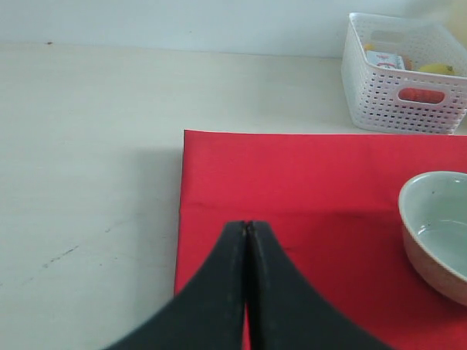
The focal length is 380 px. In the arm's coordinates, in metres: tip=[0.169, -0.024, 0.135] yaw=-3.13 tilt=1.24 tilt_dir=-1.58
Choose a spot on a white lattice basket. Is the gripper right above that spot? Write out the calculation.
White lattice basket: at (409, 80)
Spot straight below the gripper: below the picture
Gap right in the picture: about 0.196 m
Gap up in the picture: about 0.320 m
Picture right, in the arm's axes = (cos(yaw), sin(yaw)) = (cos(-3.13), sin(-3.13)) = (-1.000, -0.012)
Picture up, in the arm's axes = (-sin(yaw), cos(yaw)) = (0.012, -1.000)
Move = gap right * picture right + gap up * picture up = 0.196 * (-1.000, -0.012) + 0.320 * (0.012, -1.000) = (-0.192, -0.322) m
Goal = tip + move = (0.169, -0.024) + (-0.192, -0.322) = (-0.023, -0.346) m
Length of the move = sqrt((-0.192)^2 + (-0.322)^2) = 0.375 m
Lined up (within 0.02 m)? 0.375 >= 0.02, so no
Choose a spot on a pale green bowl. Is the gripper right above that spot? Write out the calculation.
Pale green bowl: at (451, 235)
Spot straight below the gripper: below the picture
Gap right in the picture: about 0.195 m
Gap up in the picture: about 0.143 m
Picture right, in the arm's axes = (cos(yaw), sin(yaw)) = (cos(-3.13), sin(-3.13)) = (-1.000, -0.012)
Picture up, in the arm's axes = (-sin(yaw), cos(yaw)) = (0.012, -1.000)
Move = gap right * picture right + gap up * picture up = 0.195 * (-1.000, -0.012) + 0.143 * (0.012, -1.000) = (-0.193, -0.145) m
Goal = tip + move = (0.169, -0.024) + (-0.193, -0.145) = (-0.024, -0.169) m
Length of the move = sqrt((-0.193)^2 + (-0.145)^2) = 0.241 m
Lined up (within 0.02 m)? 0.241 >= 0.02, so no
